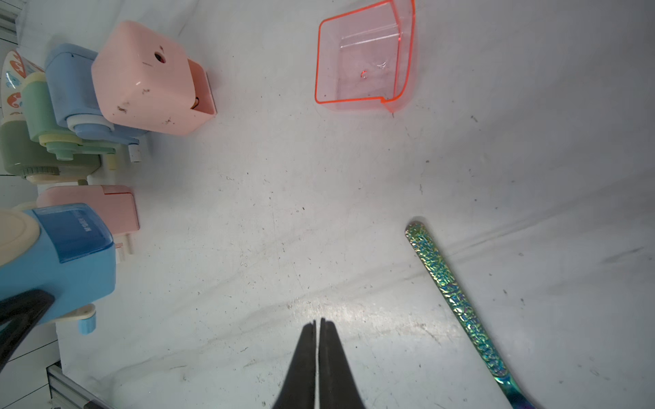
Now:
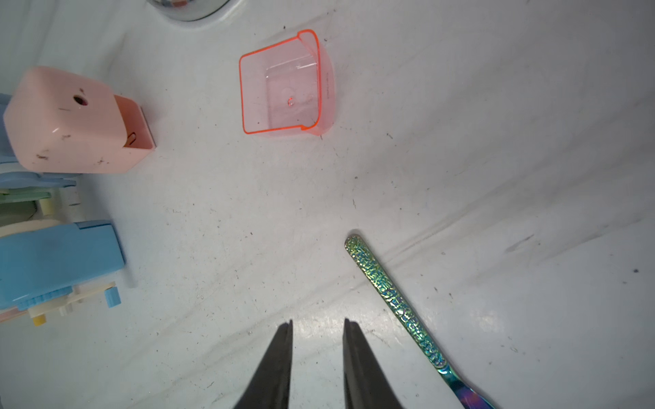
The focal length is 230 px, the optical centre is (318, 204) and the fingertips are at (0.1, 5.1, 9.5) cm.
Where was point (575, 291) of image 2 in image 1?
out of view
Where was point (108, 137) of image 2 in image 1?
[181, 96]
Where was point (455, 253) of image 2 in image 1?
[535, 256]
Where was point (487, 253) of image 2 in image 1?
[577, 261]
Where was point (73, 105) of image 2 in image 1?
[154, 61]
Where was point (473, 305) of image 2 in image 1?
[549, 315]
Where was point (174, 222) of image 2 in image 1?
[226, 189]
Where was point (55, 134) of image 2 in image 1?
[137, 87]
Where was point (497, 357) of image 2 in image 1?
[571, 377]
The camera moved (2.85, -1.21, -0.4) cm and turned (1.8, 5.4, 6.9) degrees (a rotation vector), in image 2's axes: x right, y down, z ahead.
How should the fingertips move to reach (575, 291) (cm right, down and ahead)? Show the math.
Same point in image 1: out of view, so can't triangulate
Depth ≈ 13.3 cm
Right of the camera ≈ 15.0 cm
Down from the camera ≈ 4.7 cm
Offset = (right, down, depth) - fingertips = (15.0, 4.7, 13.3) - (0.1, 5.1, 9.5) = (14.9, -0.4, 3.8) cm
Would closing now pinch that exact spot? no
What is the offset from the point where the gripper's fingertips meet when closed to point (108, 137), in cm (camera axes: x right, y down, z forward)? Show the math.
Same point in image 1: (181, 96)
Lens distortion: small
Corrected for the turn = (181, 96) rotated by (-1.8, -5.4, -6.9) degrees = (139, 117)
Parallax in x = 139 - 108 = 31 px
Pixels from centre = 139 - 318 = -179 px
Depth = (focal length × move right - pixels from centre × move ahead) / parallax = (230 × 2.85 - (-179) × (-0.4)) / 31 = (655.5 - 71.6) / 31 = 583.9 / 31 = 18.8 cm
Right of the camera ≈ -17.1 cm
Down from the camera ≈ -5.1 cm
Offset = (right, down, depth) - fingertips = (-17.1, -5.1, 18.8) - (0.1, 5.1, 9.5) = (-17.2, -10.2, 9.3) cm
Would closing now pinch that exact spot? no
